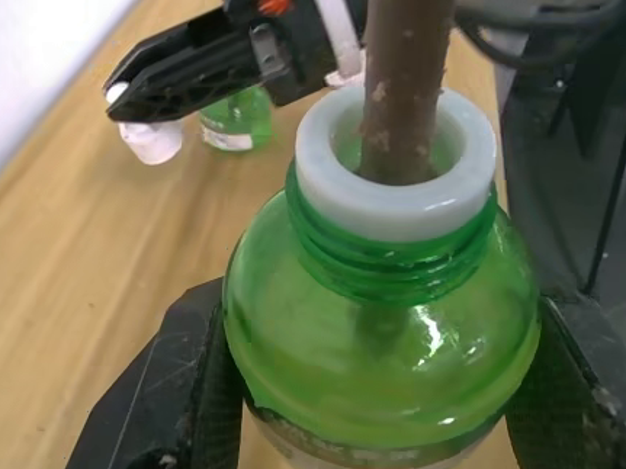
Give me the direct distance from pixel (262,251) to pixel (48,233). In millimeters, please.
273 millimeters
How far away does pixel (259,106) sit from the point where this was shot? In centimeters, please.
32.4 centimeters
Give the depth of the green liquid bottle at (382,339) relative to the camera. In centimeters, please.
6.3 centimeters
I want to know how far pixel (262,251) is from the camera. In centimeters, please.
7.1 centimeters
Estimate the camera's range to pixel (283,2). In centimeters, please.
22.3 centimeters
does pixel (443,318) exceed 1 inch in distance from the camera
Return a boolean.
true
